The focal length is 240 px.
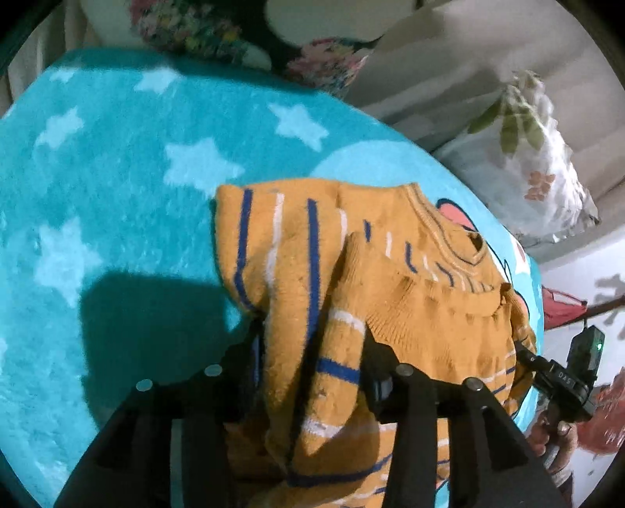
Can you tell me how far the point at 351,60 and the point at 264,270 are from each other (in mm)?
227

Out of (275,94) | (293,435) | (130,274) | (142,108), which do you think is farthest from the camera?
(275,94)

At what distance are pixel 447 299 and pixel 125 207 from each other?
0.797 ft

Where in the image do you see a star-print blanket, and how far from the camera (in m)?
(117, 195), 0.108 m

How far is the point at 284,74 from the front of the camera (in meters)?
0.186

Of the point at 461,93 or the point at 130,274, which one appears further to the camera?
the point at 461,93

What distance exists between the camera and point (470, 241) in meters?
0.238

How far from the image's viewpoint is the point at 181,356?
106mm

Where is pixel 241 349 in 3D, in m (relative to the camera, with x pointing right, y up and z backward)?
(-0.027, -0.035, -0.089)

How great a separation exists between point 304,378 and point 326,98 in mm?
258

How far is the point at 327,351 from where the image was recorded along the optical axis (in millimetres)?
90

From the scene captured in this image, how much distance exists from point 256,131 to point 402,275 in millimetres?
154

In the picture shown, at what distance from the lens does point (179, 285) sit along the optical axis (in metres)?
0.115

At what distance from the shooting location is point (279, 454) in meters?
0.080

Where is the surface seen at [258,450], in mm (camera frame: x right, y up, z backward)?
(-26, -98, -93)

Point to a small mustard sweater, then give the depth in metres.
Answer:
[391, 297], 0.153 metres

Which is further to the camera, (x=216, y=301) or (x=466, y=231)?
(x=466, y=231)

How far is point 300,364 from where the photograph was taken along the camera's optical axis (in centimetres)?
9.4

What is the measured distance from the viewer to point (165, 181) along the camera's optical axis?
0.125m
